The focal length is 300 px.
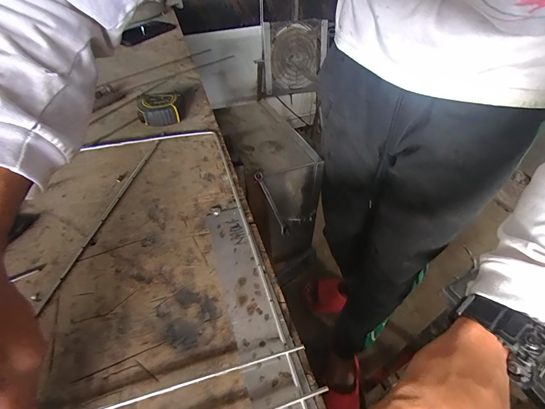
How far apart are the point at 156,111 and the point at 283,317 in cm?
36.7

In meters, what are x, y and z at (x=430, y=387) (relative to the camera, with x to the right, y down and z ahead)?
(0.105, 0.122, 0.199)

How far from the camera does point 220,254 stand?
1.047 ft

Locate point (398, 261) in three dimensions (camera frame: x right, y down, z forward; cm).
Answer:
(22.5, 10.2, 53.4)

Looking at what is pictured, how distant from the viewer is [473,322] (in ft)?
0.726

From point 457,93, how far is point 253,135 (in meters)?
0.412

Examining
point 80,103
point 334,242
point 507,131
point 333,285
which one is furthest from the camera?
point 333,285

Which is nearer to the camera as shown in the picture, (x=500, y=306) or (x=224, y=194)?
(x=500, y=306)

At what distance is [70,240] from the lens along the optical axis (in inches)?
13.07

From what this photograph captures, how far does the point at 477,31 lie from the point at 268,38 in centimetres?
110.9

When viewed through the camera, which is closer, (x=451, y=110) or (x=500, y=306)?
(x=500, y=306)

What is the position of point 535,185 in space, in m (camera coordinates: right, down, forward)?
(0.232, -0.017, 0.264)

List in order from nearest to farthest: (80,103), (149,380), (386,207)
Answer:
1. (149,380)
2. (80,103)
3. (386,207)

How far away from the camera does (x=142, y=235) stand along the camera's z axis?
13.33 inches

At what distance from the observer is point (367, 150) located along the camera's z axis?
1.723ft

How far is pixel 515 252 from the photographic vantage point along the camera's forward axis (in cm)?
23.5

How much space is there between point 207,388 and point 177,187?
0.794 ft

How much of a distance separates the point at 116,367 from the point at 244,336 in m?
0.105

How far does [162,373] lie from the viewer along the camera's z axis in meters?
0.239

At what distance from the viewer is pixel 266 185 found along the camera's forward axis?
57.9 centimetres

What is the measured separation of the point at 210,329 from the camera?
26.5 cm

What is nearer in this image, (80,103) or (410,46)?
(80,103)

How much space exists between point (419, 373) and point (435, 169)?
1.019ft
